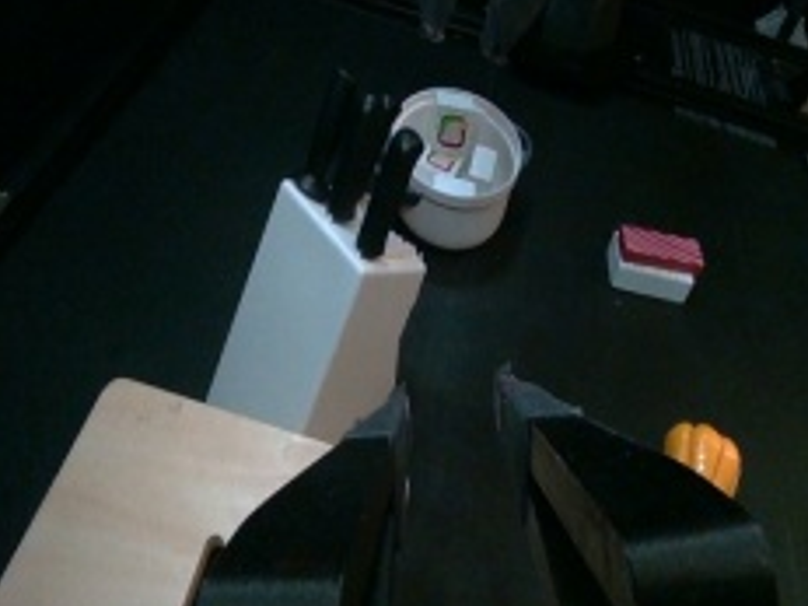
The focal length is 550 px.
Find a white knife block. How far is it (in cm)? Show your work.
Location: (316, 334)
Edges: (243, 290), (396, 341)
Size in the image = √((396 − 243)² + (341 − 290)²) = 161 px
Physical size ≈ 9.1 cm
Depth = focal length × physical size ÷ size in the image = 550 × 9.1 ÷ 161 = 31.1 cm
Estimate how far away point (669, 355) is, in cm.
46.2
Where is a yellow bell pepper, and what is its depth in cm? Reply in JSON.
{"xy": [711, 453], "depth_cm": 36.4}
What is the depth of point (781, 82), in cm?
73.7
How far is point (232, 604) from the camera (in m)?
0.072
